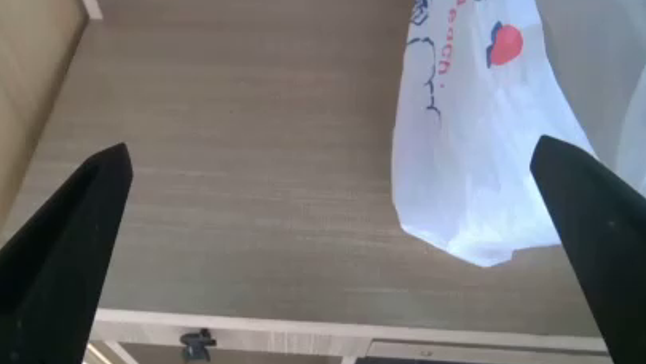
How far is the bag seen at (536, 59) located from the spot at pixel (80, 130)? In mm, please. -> They're about 385 mm apart.
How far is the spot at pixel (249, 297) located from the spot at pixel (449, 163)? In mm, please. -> They're about 177 mm apart.
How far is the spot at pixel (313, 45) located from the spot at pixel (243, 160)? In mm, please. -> They're about 164 mm apart.
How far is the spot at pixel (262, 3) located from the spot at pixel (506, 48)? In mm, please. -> They're about 334 mm apart.
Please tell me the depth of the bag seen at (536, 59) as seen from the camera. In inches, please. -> 12.7 in.
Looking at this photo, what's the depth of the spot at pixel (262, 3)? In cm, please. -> That's 59.3 cm.
